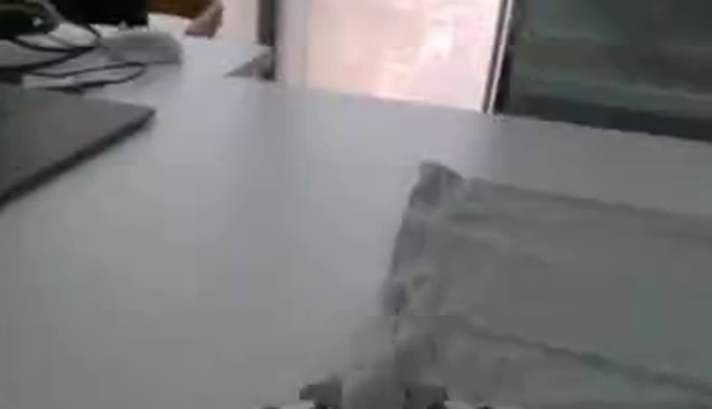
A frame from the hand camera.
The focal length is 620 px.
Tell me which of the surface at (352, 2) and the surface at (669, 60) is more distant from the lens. the surface at (352, 2)
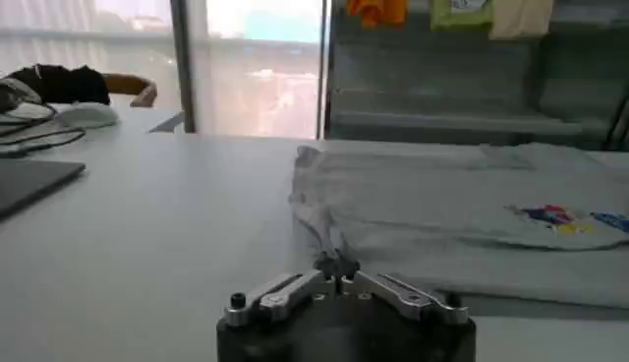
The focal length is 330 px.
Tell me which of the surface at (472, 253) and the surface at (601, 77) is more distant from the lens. the surface at (601, 77)
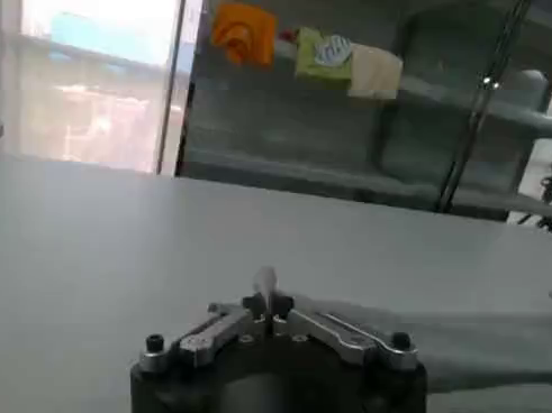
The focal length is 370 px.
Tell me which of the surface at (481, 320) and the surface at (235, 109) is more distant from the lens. the surface at (235, 109)
